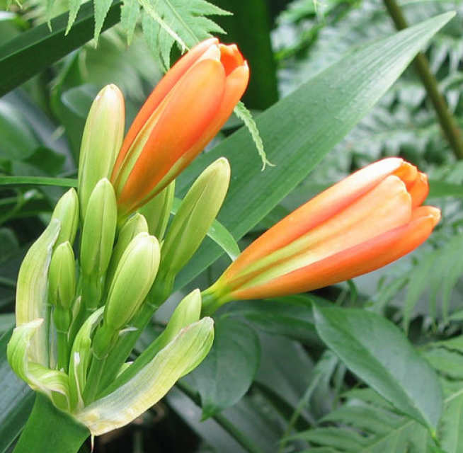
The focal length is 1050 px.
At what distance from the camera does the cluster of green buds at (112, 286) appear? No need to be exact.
~25 cm
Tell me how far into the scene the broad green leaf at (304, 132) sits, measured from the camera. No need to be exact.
~31 cm
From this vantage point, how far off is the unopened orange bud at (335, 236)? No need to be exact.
~25 cm
